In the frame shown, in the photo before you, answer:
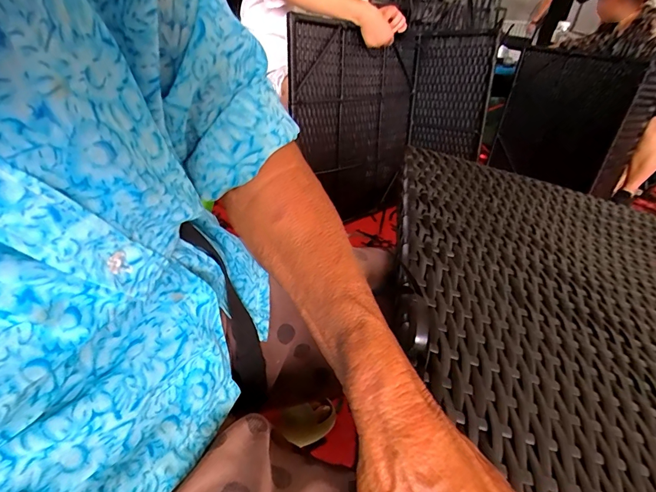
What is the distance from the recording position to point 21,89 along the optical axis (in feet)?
0.467

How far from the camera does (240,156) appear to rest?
25.0cm

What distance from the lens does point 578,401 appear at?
0.319m

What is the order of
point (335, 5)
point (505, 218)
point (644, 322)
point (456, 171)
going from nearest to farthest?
1. point (644, 322)
2. point (505, 218)
3. point (456, 171)
4. point (335, 5)

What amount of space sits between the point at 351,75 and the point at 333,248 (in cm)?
113.4

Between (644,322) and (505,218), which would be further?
(505,218)

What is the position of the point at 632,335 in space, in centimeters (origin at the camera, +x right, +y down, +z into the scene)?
(31.3, 9.2, 40.2)

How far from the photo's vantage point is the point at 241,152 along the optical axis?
249mm

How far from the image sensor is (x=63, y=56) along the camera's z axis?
150 mm

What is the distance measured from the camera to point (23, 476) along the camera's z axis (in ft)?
0.620

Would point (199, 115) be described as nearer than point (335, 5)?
Yes

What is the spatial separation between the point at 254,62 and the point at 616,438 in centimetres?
38.1

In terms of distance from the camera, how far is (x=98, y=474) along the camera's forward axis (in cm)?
21.6

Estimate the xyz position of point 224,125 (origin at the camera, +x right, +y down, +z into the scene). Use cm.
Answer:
(-6.3, -7.4, 24.0)

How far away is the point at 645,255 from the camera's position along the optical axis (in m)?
0.539

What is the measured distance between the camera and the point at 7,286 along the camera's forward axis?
0.487 ft

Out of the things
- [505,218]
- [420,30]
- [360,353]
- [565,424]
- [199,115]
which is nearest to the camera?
[360,353]

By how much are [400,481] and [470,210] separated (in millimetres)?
426

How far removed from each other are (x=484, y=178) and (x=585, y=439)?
0.392 meters

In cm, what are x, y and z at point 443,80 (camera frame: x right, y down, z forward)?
(41.5, -59.3, 140.3)

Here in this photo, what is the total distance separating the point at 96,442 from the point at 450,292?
0.999 ft

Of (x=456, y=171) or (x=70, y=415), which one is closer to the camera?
(x=70, y=415)

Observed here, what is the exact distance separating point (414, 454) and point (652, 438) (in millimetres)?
277
